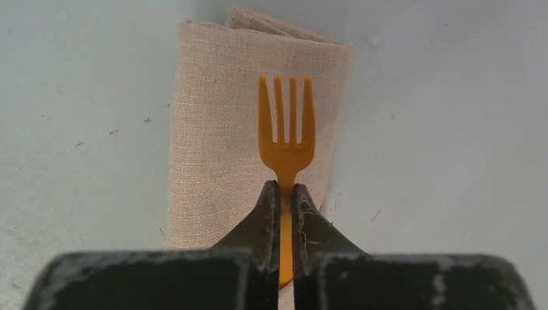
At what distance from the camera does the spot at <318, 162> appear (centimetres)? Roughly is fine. 20 cm
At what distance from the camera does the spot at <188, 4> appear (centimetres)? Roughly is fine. 15 cm
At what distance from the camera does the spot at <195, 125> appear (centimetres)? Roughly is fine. 16 cm
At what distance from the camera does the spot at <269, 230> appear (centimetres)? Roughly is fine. 9 cm
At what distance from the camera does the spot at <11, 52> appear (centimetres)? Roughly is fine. 14 cm
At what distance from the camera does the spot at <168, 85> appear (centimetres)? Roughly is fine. 16 cm
